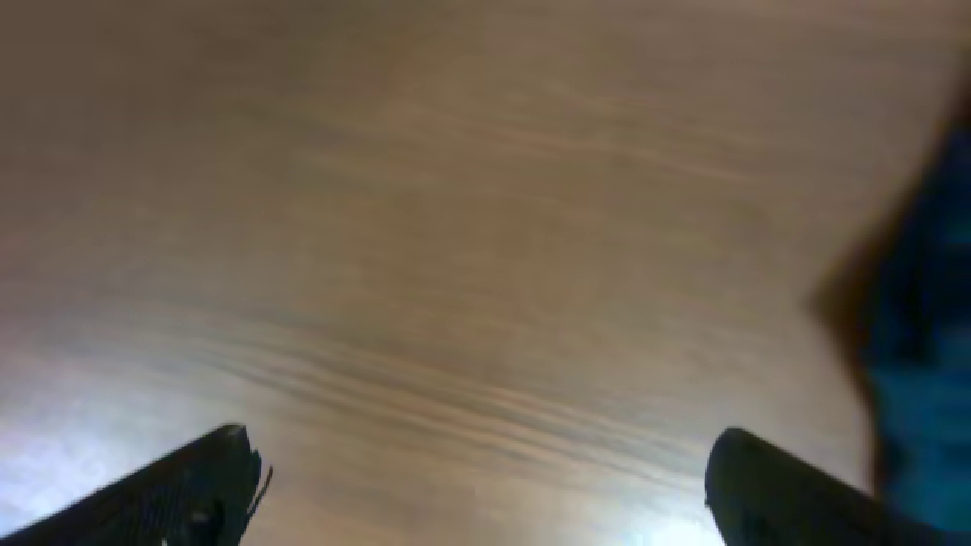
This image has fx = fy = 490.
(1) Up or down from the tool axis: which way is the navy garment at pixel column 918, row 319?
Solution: down
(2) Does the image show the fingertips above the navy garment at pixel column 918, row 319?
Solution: no
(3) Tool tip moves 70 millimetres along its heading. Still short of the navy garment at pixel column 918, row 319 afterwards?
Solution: yes
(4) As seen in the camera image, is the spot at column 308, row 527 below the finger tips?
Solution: yes
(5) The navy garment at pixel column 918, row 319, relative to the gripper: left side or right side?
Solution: right
